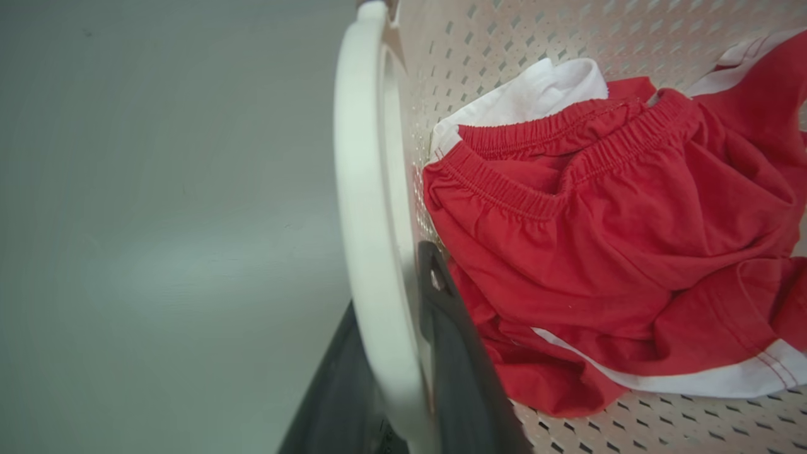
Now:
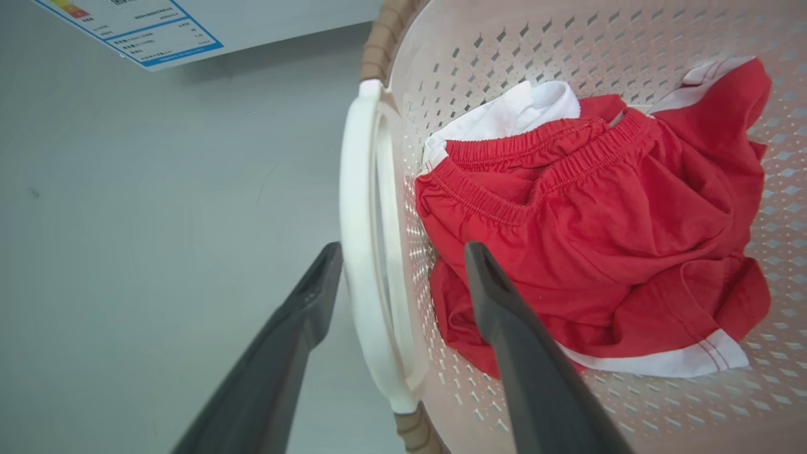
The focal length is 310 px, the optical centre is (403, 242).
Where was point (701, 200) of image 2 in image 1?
moved
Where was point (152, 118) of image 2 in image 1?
out of view
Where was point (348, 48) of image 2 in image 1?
out of view
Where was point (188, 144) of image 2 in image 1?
out of view
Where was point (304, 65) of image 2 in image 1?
out of view
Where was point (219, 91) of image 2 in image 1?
out of view
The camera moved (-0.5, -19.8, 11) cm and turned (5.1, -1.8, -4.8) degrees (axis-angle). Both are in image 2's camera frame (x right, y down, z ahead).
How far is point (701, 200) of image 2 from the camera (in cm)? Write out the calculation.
In image 1: it moved, so can't triangulate
Depth by eye ≈ 16.8 cm
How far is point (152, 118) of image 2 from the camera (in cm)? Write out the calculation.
In image 1: out of view, so can't triangulate
Depth by eye ≈ 27.6 cm
